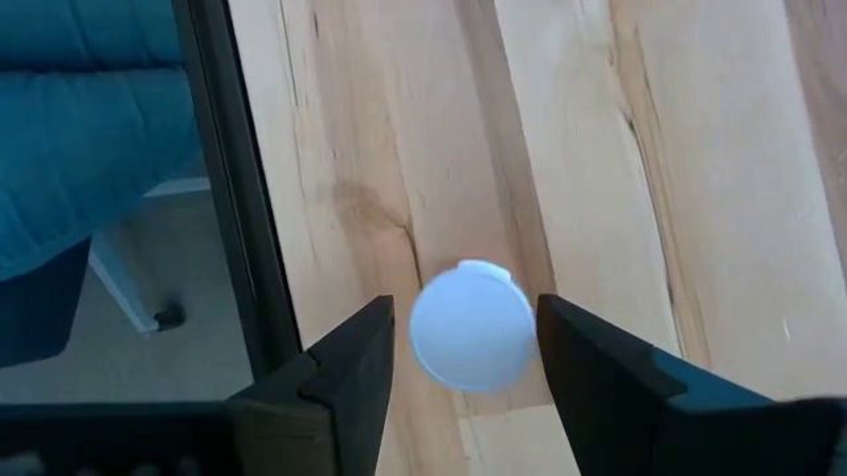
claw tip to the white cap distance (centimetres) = 0.4
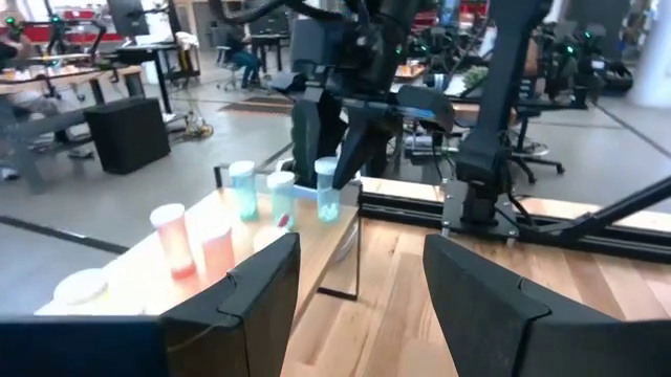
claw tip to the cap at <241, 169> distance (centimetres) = 28.7
